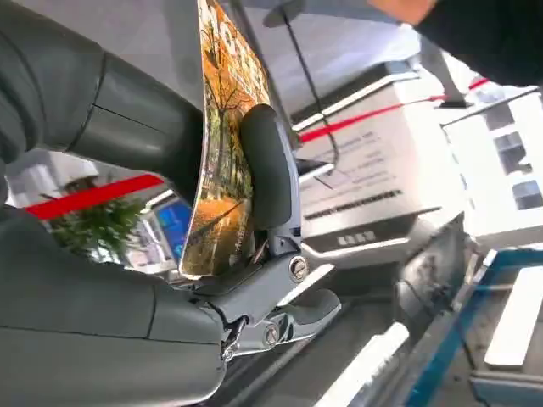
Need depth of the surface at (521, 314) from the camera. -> 290.9 centimeters
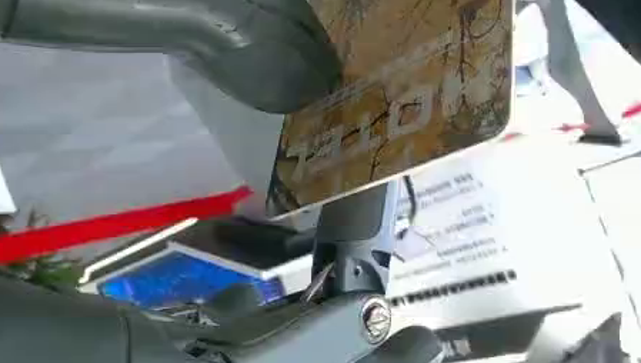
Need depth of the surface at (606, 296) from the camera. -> 564.0 centimeters
